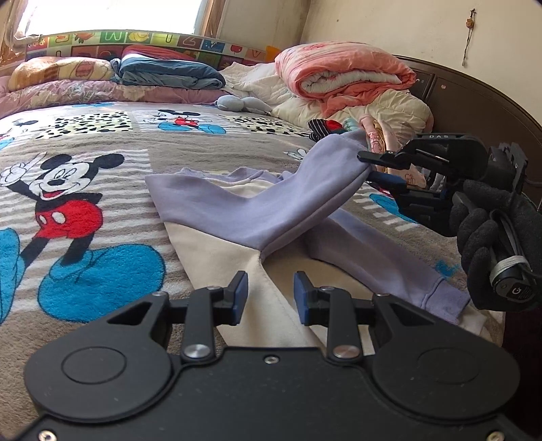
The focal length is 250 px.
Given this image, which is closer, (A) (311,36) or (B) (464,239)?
(B) (464,239)

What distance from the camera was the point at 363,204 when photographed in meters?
0.415

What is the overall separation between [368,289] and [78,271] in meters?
0.241

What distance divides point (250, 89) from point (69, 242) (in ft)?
4.131

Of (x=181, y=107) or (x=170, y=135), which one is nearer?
(x=170, y=135)

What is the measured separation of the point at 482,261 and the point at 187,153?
447 millimetres

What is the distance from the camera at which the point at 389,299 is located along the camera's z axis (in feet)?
0.285

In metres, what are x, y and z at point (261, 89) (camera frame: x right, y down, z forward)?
(-0.059, -0.682, 1.214)

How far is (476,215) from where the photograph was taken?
0.536ft

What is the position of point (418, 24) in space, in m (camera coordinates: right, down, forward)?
(0.848, -1.128, 0.948)

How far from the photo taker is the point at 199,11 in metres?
1.272

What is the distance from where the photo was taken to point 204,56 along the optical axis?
1.385 metres

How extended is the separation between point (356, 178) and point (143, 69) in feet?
3.794

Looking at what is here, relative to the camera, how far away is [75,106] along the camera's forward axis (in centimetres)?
70.8

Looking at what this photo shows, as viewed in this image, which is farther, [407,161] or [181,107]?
[181,107]

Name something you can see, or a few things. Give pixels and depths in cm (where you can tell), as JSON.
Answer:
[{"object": "rolled pink quilt", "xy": [342, 76], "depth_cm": 89.2}, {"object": "grey soft toy", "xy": [244, 103], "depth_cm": 104.6}, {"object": "dark headboard", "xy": [474, 98]}, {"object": "sweatshirt", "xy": [217, 221], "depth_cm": 23.1}, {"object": "blanket", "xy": [102, 163], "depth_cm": 31.7}]

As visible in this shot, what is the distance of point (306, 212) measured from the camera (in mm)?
217

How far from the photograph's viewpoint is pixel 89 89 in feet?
2.540
